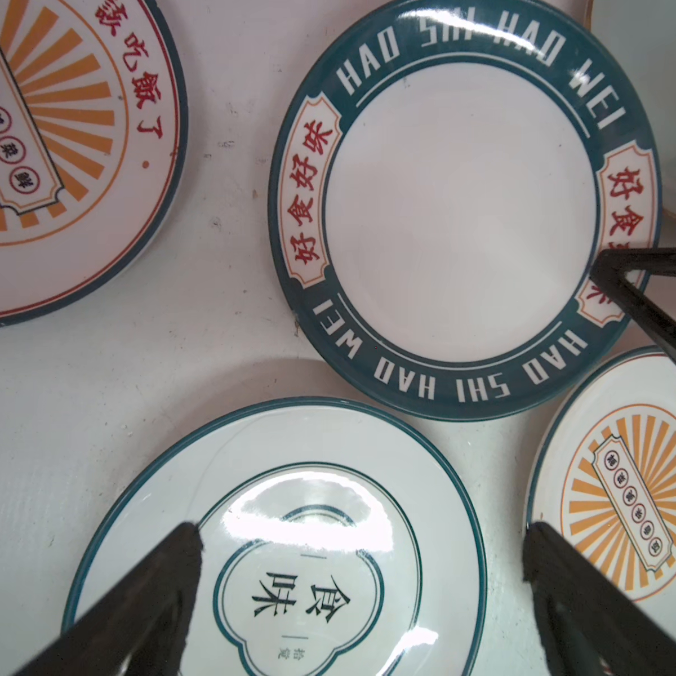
Query: Rotate the picture 90 degrees clockwise: which edge, bottom or top, is the lettered plate at (466,165) now closer to?
Result: bottom
Query: Suppose a robot must pull the lettered plate at (466,165), not push it, so it ends up further off-centre in the image. Which side of the lettered plate at (466,165) should the gripper hold, right or left?
Result: right
